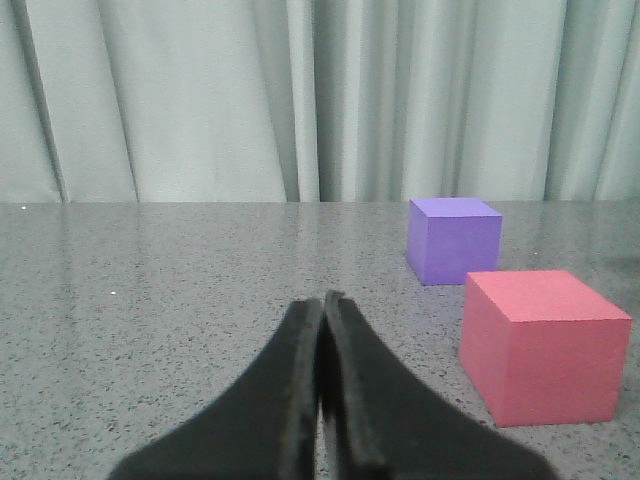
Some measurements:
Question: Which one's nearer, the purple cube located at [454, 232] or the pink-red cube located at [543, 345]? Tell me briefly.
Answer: The pink-red cube, I think.

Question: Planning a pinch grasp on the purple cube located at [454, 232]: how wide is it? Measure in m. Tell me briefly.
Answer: 0.082 m or so.

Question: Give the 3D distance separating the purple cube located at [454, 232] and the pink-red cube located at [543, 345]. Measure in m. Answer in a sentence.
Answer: It's about 0.166 m.

